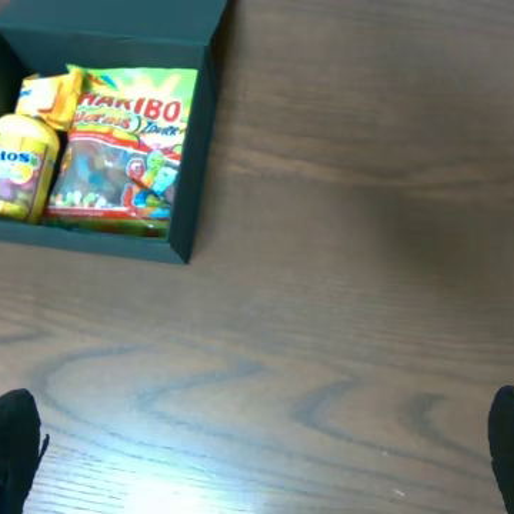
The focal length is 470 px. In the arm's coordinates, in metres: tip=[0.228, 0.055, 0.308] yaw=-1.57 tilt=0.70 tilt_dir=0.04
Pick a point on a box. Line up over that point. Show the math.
Box: at (50, 33)
Spot straight below the gripper: (268, 395)
Error right in the image ≈ -0.192 m
Error up in the image ≈ 0.305 m
Image right, in the arm's axes = (cos(yaw), sin(yaw)) = (cos(-1.57), sin(-1.57)) = (0.001, -1.000)
Image up, in the arm's axes = (-sin(yaw), cos(yaw)) = (1.000, 0.001)
Move = error right · image right + error up · image up = -0.192 · (0.001, -1.000) + 0.305 · (1.000, 0.001) = (0.305, 0.192) m
New position = tip + move = (0.228, 0.055) + (0.305, 0.192) = (0.533, 0.247) m
Length of the move = √(0.305² + 0.192²) = 0.360 m
Lined up to begin with (within 0.02 m)? 0.360 ≥ 0.02, so no
